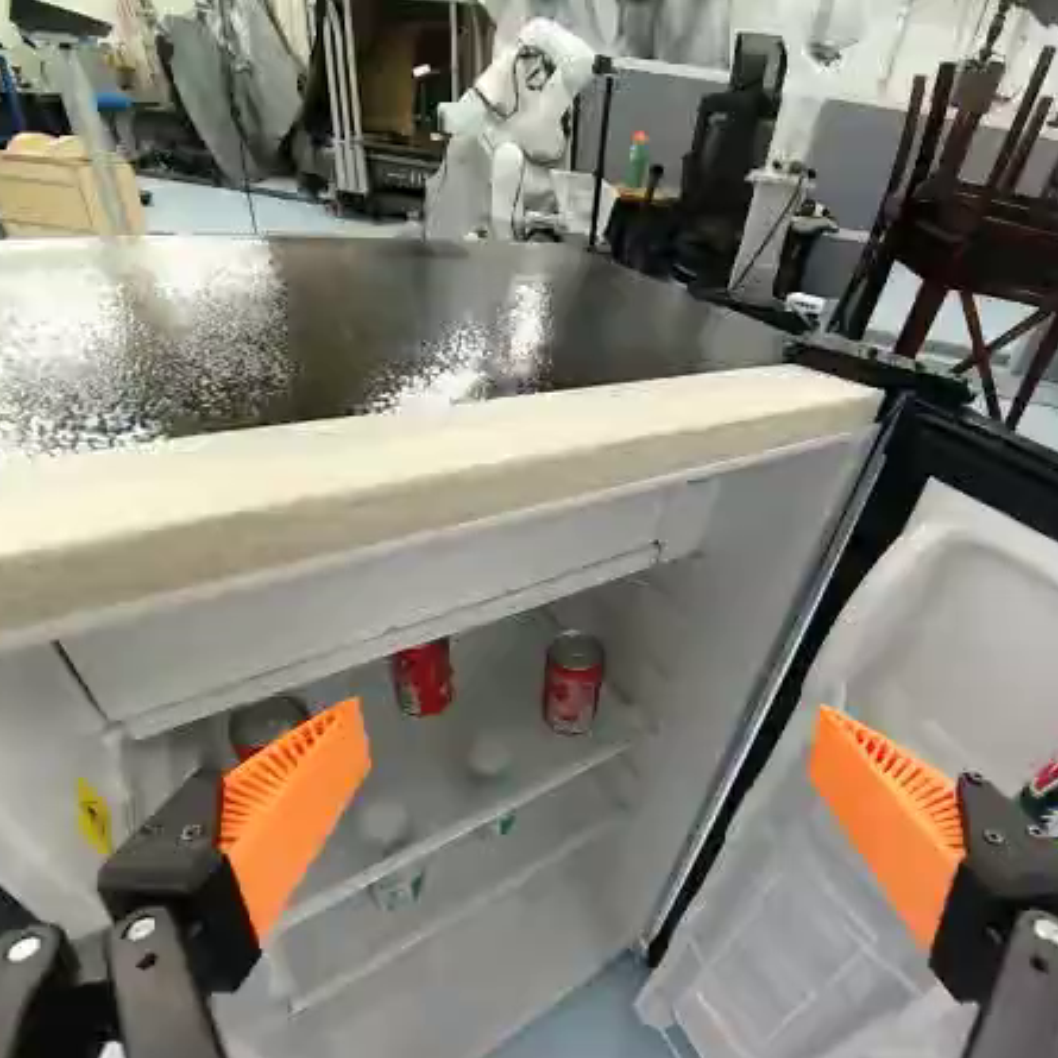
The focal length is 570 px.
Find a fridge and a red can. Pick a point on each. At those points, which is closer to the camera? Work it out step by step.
Fridge: pixel (781, 543), depth ≈ 39.5 cm
Red can: pixel (576, 657), depth ≈ 53.7 cm
Compare the depths: 39.5 < 53.7
Closer: fridge
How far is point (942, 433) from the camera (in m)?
0.298
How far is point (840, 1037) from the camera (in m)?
0.417
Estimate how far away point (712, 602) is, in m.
0.474
